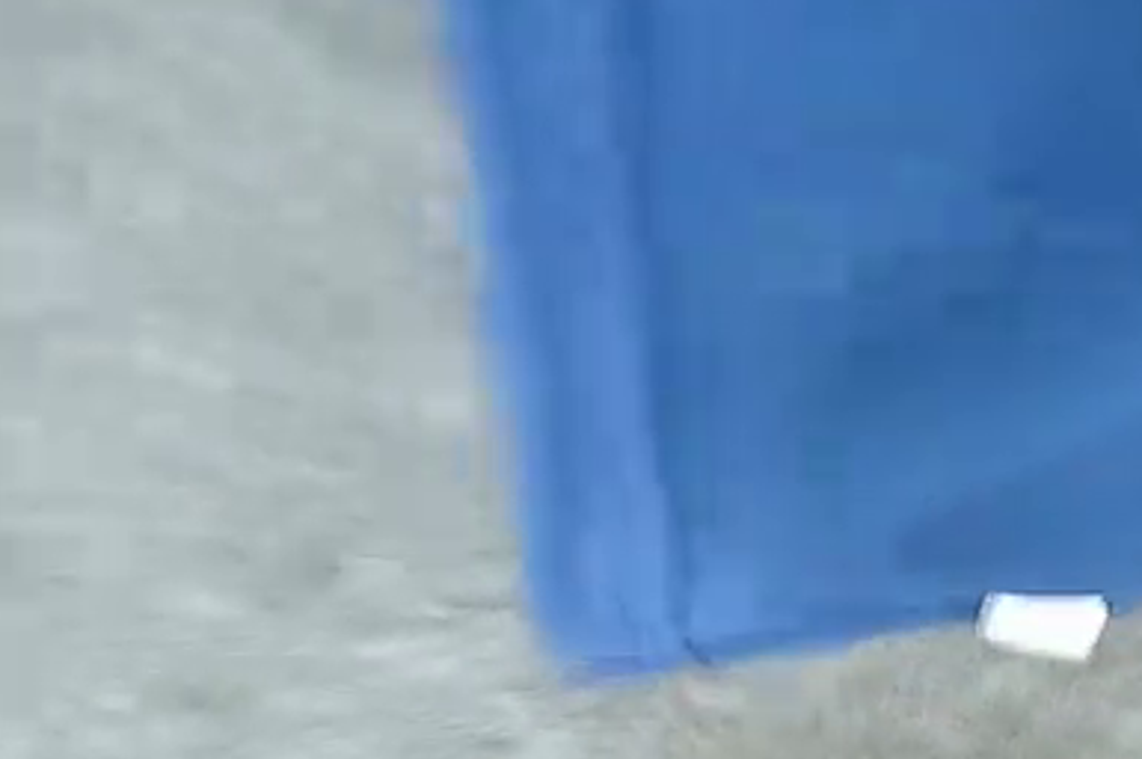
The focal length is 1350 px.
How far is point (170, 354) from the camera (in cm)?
15.8
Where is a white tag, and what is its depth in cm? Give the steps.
Pixel: (1039, 627)
Endpoints: (974, 627), (1104, 627)
Span in the image = 1104 − 974 = 130 px
True span ≈ 1.8 cm
Depth = focal length × true span / span in the image = 1350 × 1.8 / 130 = 18.7 cm
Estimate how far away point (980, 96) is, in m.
0.149
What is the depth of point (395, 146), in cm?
14.7
